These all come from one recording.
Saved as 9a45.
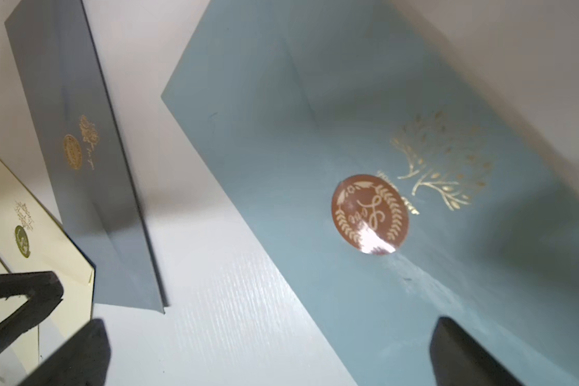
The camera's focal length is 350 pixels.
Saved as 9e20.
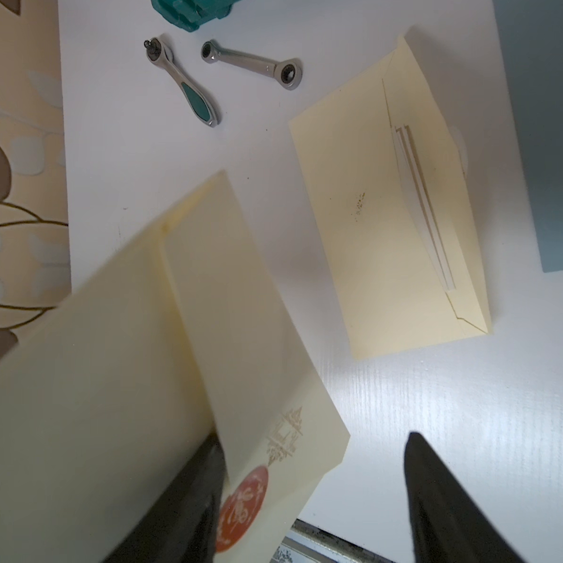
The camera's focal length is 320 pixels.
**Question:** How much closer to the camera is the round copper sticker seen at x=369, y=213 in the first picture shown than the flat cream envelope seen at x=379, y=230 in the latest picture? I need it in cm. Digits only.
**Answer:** 13.4

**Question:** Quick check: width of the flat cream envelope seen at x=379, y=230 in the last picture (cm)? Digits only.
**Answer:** 12.6

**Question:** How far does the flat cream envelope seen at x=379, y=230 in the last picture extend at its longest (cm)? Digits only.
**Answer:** 21.9

